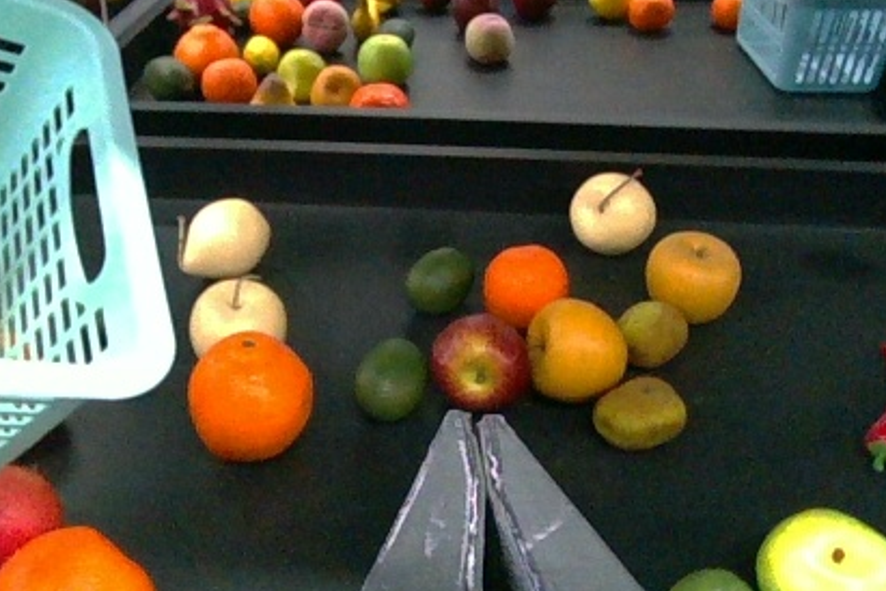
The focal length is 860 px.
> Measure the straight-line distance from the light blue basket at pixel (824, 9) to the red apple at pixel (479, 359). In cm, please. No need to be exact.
Around 84 centimeters
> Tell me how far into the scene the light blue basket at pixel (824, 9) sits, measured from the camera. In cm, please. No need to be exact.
Around 118 centimeters
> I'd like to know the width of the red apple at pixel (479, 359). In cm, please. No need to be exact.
Around 8 centimeters
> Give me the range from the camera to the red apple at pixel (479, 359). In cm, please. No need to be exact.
Around 69 centimeters
